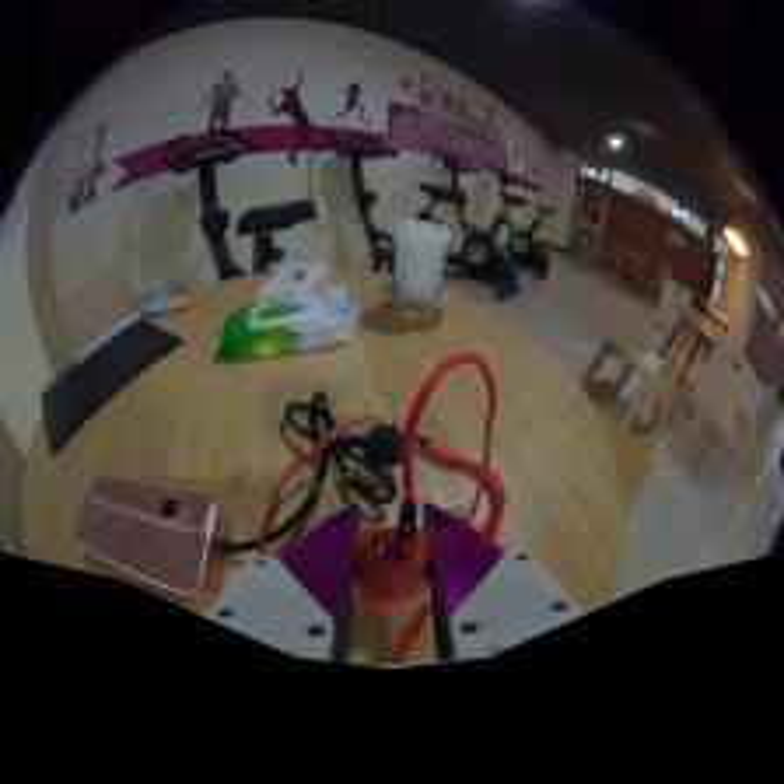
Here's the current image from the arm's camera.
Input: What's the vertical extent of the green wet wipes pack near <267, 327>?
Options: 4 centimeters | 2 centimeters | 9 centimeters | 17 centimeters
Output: 4 centimeters
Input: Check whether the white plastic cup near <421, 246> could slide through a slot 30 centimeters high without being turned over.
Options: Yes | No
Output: Yes
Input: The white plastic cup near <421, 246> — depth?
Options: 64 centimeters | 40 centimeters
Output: 40 centimeters
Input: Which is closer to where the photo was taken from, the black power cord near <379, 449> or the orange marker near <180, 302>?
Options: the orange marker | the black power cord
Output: the black power cord
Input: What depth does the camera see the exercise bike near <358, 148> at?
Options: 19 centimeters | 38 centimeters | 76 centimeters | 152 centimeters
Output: 152 centimeters
